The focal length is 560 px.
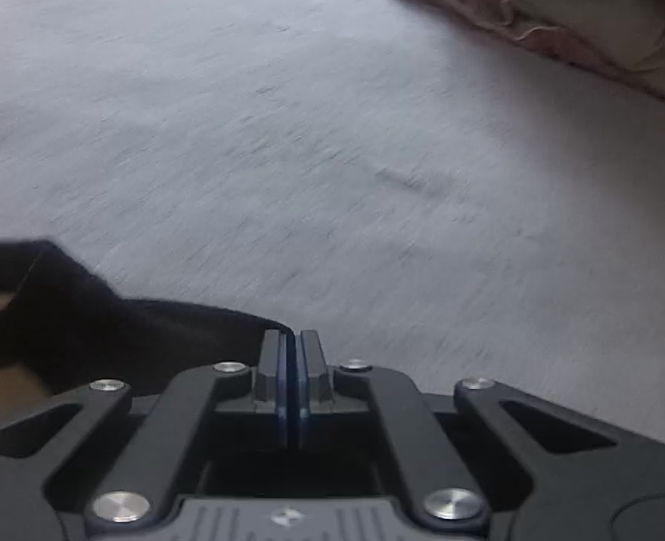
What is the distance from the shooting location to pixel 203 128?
320mm

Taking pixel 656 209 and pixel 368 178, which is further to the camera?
pixel 656 209

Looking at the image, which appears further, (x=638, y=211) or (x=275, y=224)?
(x=638, y=211)

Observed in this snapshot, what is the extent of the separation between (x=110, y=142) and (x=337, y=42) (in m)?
0.24

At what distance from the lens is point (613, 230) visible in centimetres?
36.4

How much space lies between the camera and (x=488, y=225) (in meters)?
0.33

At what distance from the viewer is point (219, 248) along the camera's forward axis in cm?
26.0

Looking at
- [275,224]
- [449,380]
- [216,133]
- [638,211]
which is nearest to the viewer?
[449,380]

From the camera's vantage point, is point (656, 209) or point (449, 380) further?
point (656, 209)

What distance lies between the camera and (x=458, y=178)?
0.35 meters

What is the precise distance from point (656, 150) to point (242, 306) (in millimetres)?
457

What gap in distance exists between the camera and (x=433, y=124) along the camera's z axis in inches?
15.50

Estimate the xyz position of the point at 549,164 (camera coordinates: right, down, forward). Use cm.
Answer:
(16.6, -7.7, 40.0)

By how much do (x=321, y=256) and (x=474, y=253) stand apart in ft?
0.30

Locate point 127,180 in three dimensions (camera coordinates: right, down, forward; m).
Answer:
(-0.106, -0.045, 0.274)

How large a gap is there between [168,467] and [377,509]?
0.084 ft

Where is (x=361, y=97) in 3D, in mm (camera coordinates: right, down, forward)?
(22, -124, 392)

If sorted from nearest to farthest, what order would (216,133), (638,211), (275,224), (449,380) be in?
(449,380) → (275,224) → (216,133) → (638,211)

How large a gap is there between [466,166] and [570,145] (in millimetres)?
133

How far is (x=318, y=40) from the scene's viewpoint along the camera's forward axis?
0.44 metres

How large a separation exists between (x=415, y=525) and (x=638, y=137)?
0.55 m

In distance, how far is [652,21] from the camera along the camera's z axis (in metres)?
0.55

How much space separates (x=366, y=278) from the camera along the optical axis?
0.27 metres
